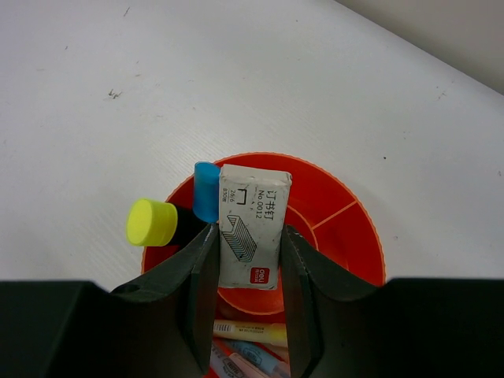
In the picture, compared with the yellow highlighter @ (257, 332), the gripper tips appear higher.
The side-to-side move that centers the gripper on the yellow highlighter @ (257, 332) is 0.005 metres right.
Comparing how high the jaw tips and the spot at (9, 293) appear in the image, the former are higher.
